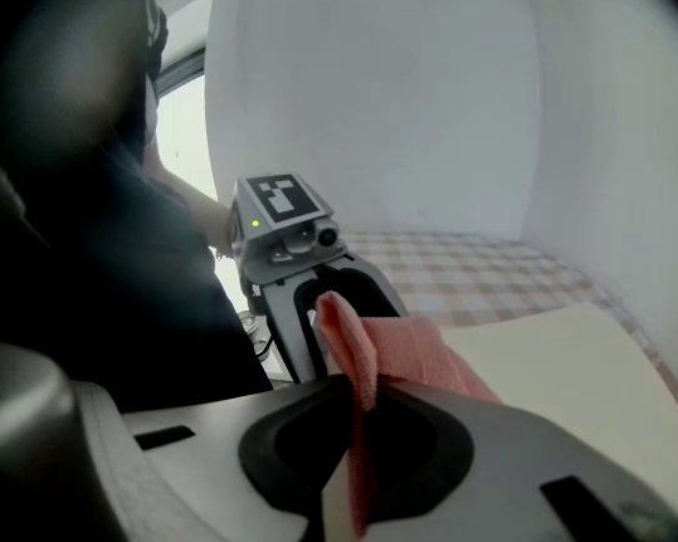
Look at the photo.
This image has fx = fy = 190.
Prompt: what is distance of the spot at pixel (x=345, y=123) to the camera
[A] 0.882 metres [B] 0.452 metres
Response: [B] 0.452 metres

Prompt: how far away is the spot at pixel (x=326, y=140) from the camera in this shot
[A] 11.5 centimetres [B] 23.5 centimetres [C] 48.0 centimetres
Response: [C] 48.0 centimetres

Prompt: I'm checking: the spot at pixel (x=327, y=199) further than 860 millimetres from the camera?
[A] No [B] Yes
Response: [A] No

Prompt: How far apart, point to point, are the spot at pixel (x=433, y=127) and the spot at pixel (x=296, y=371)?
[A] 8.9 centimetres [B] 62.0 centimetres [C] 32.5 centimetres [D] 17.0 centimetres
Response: [B] 62.0 centimetres

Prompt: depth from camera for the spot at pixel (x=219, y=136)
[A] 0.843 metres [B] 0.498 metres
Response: [B] 0.498 metres

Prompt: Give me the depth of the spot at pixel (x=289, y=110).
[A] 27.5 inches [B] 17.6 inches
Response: [B] 17.6 inches

